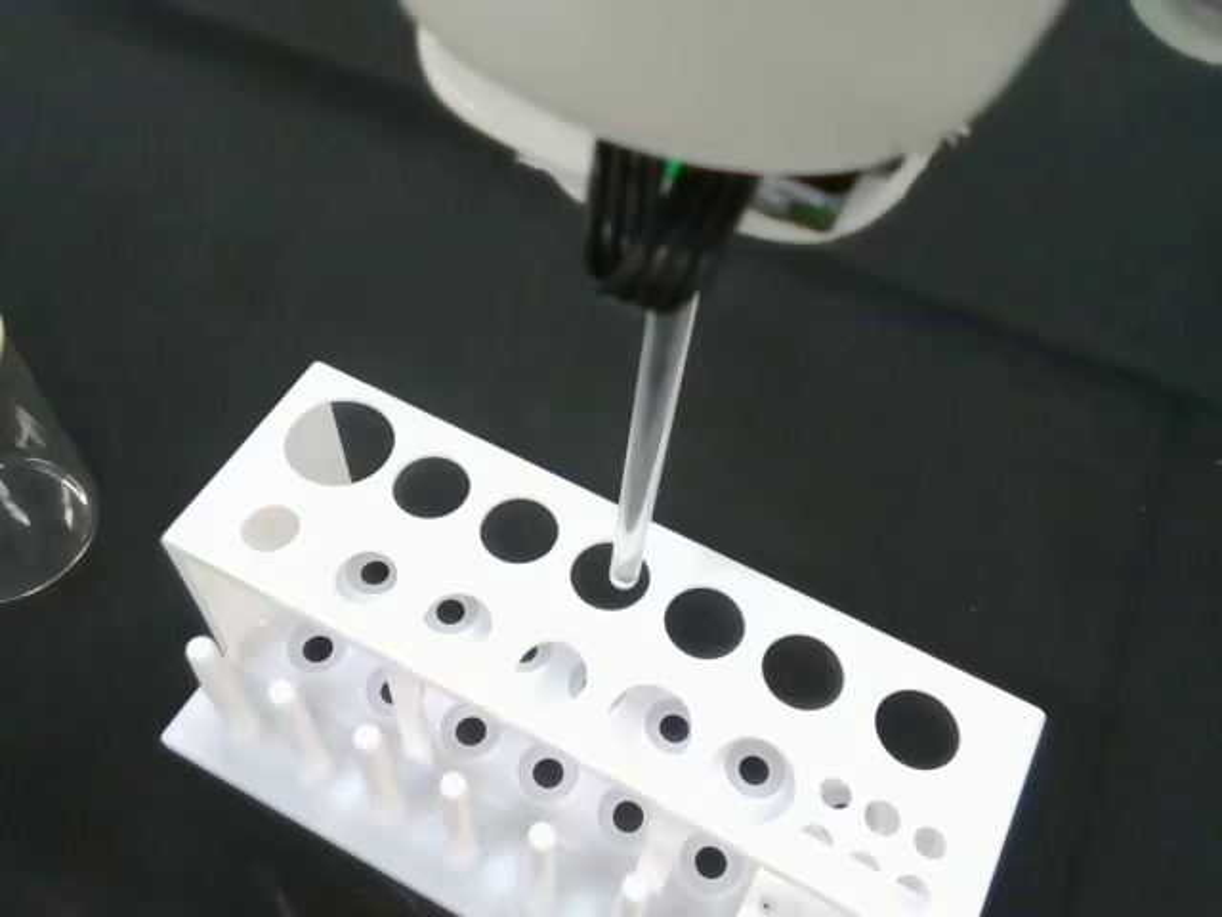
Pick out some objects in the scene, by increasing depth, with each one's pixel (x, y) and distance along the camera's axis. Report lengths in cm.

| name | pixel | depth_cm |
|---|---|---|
| white test tube rack | [421, 654] | 30.6 |
| clear glass beaker | [48, 499] | 38.3 |

